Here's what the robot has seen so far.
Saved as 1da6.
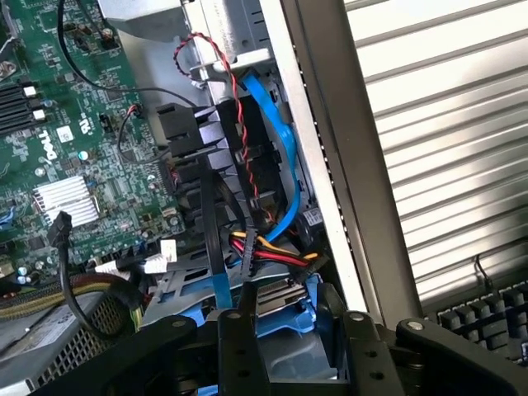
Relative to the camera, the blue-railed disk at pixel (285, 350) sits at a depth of 0.243 metres.
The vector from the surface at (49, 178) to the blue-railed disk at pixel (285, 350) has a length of 0.264 metres.
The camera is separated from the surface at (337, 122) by 0.178 metres.
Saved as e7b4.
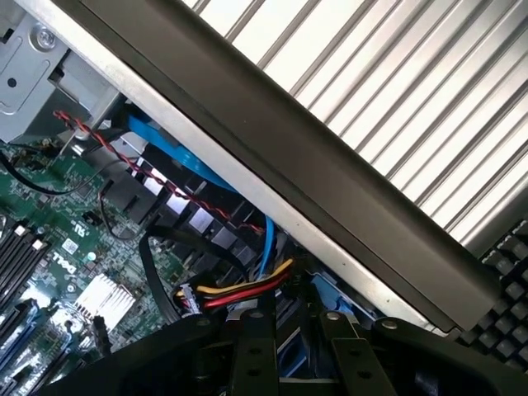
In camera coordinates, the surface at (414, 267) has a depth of 0.150 metres.
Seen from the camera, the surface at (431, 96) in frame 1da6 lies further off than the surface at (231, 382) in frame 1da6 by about 0.300 metres.
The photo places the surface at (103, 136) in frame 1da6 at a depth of 0.307 metres.
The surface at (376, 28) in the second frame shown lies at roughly 0.304 metres from the camera.
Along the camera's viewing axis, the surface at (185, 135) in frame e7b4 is 0.147 metres out.
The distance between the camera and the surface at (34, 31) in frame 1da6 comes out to 0.289 metres.
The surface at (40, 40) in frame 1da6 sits 0.290 metres from the camera.
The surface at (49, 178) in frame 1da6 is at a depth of 0.304 metres.
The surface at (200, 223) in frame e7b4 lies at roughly 0.228 metres from the camera.
